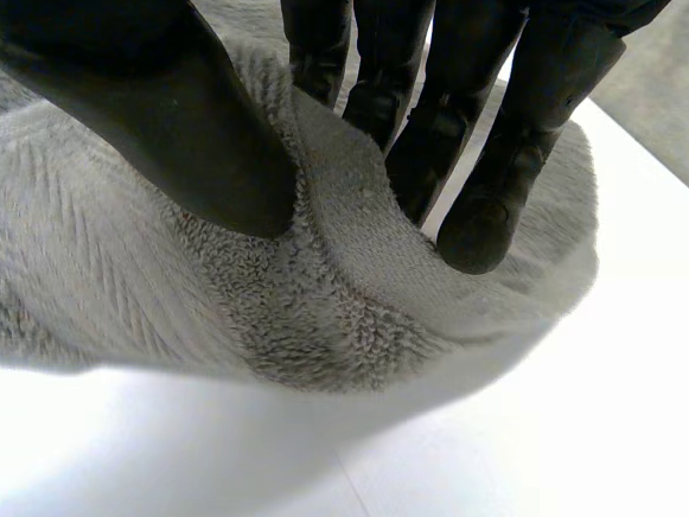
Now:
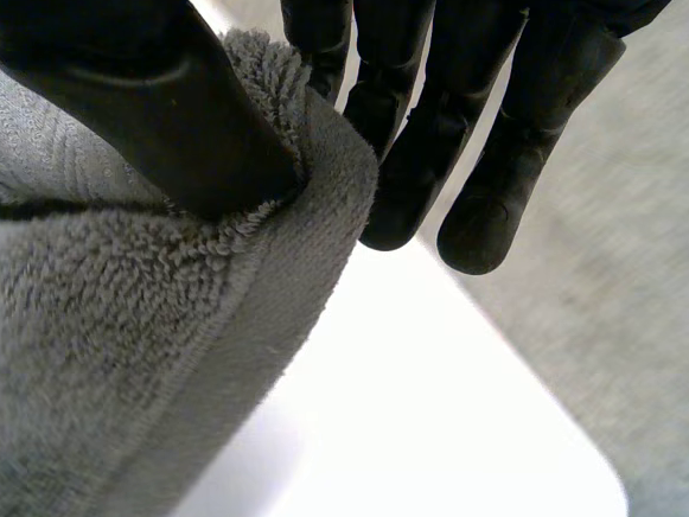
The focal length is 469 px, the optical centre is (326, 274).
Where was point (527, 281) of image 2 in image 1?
out of view
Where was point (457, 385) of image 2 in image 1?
out of view
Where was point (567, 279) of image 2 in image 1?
out of view
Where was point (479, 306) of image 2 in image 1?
out of view
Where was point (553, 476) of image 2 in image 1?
out of view
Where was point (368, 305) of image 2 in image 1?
out of view
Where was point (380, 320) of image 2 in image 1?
out of view
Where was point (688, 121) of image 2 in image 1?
out of view
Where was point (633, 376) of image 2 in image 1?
out of view
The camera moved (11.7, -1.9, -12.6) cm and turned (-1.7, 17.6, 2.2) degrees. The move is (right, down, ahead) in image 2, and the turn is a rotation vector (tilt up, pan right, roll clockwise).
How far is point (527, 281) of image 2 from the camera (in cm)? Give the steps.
Same point in image 1: out of view, so can't triangulate
Depth ≈ 63.5 cm
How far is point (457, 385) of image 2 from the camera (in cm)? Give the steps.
Same point in image 1: out of view, so can't triangulate
Depth ≈ 54.2 cm
